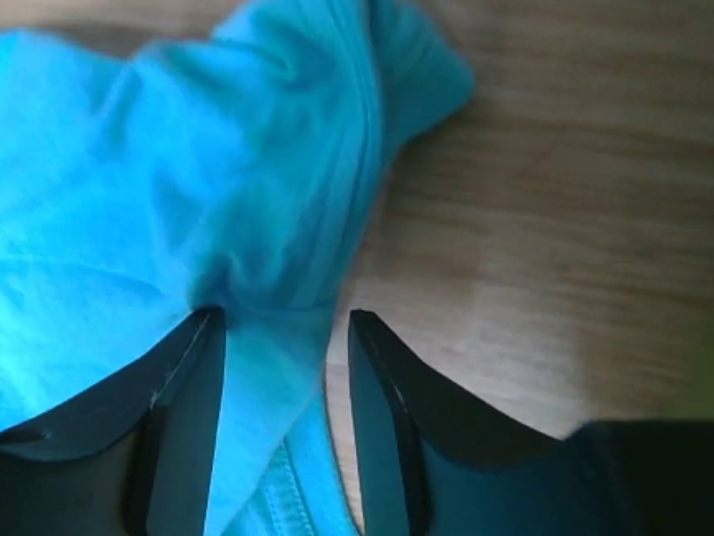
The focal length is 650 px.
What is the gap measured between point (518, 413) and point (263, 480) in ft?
0.242

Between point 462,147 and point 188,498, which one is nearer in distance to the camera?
point 188,498

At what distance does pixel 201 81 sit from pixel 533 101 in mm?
74

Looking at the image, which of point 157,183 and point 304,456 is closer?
point 157,183

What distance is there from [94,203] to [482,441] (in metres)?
0.118

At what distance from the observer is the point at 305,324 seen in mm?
158

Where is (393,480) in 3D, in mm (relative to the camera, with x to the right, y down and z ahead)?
(5, 27, 85)

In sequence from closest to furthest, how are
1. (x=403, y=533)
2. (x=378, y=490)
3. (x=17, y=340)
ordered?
1. (x=403, y=533)
2. (x=378, y=490)
3. (x=17, y=340)

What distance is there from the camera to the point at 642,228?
6.04 inches

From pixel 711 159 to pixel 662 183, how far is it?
1.1cm

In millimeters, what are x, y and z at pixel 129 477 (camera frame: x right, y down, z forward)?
(-24, 22, 67)

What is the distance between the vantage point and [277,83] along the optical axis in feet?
0.446

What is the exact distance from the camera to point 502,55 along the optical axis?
0.471 ft

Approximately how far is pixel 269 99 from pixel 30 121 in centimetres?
6.4

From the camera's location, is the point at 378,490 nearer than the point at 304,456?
Yes

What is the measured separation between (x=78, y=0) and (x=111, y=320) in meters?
0.082

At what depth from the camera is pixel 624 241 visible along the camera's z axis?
0.155m

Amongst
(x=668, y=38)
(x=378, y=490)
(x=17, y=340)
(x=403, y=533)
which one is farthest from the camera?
(x=17, y=340)

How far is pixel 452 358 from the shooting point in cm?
17.1

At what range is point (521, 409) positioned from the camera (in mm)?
174

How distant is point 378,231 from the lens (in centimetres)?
16.2

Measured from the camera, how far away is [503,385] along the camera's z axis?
0.172 meters

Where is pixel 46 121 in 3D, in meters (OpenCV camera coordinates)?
(-0.076, -0.036, 0.151)
